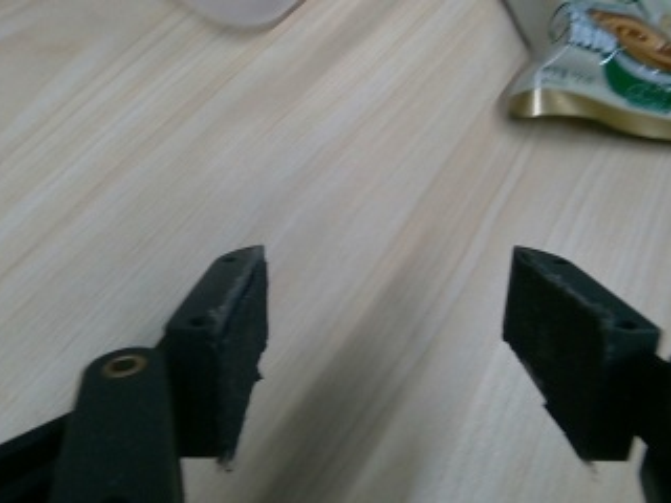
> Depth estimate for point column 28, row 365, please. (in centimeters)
~12.2 cm
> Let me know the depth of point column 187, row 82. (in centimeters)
~16.5 cm
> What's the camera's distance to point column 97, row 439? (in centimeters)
~5.3 cm
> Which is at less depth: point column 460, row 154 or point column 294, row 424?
point column 294, row 424
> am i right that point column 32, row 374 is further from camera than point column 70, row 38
nope
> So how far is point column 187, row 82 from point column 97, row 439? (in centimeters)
~14.2 cm
